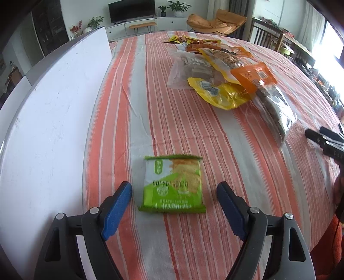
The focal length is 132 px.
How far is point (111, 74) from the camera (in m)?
0.211
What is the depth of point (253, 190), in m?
0.109
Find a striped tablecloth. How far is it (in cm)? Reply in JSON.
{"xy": [150, 112], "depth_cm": 15.9}
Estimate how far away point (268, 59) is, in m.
0.293
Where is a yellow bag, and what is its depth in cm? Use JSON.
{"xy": [219, 95], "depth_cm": 14.3}
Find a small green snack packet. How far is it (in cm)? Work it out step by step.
Position in the image: (173, 185)
Edge pixels: (143, 183), (201, 184)
Size in the image = sqrt((201 - 143)**2 + (184 - 183)**2) = 58 px
Actual size ~ 5.1 cm
Distance = focal length * actual size / size in the image = 132 * 5.1 / 58 = 11.6 cm
